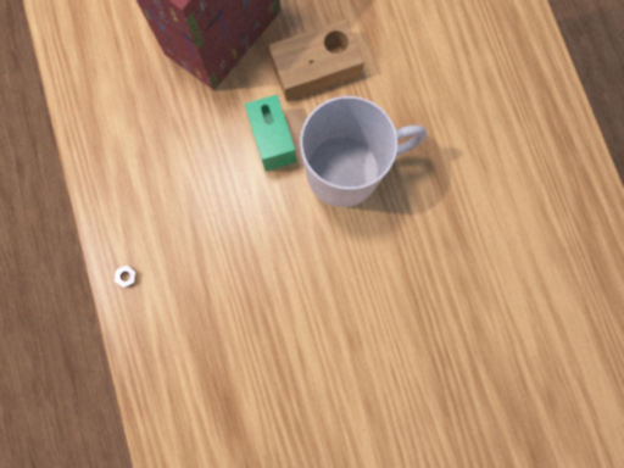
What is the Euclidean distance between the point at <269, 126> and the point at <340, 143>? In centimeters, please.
9 centimetres
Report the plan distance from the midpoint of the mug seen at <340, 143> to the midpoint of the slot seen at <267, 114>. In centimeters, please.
9 centimetres
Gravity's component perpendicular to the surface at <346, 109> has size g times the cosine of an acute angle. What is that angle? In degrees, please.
87 degrees
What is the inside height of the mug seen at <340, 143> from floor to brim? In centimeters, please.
10 centimetres
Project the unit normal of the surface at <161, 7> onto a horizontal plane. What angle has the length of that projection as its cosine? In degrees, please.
0 degrees
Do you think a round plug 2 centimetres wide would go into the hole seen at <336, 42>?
yep
